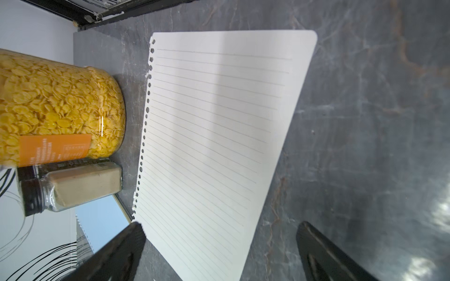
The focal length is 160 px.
**Question:** If the two were slid sideways, each keeping its distance from the camera, until they overlapped in the picture, which of the light blue notebook at column 102, row 217 or the cream notebook at column 225, row 81 would be partly hidden?
Options: the light blue notebook | the cream notebook
**Answer:** the light blue notebook

**Question:** If the cream notebook at column 225, row 81 and the corn-flake jar were packed in a box in reverse order from how the photo shows them, which side would the cream notebook at column 225, row 81 be on, left or right?
Options: right | left
**Answer:** left

**Question:** If the gripper traveled in a straight line from the camera to each object, which trip would be shorter, the light blue notebook at column 102, row 217 or the corn-flake jar?
Options: the corn-flake jar | the light blue notebook
**Answer:** the corn-flake jar

**Question:** On the horizontal interval spanning the centers of the corn-flake jar and the cream notebook at column 225, row 81, which end, right or left, is the corn-flake jar at?
Options: left | right
**Answer:** left

**Question:** If a scanner read this picture from top to bottom, which of the light blue notebook at column 102, row 217 or the corn-flake jar would get scanned first?
Options: the light blue notebook | the corn-flake jar
**Answer:** the corn-flake jar

**Question:** In the camera's view, which way, right or left, should the light blue notebook at column 102, row 217 be pushed to move it toward the gripper?
Options: right | left
**Answer:** right

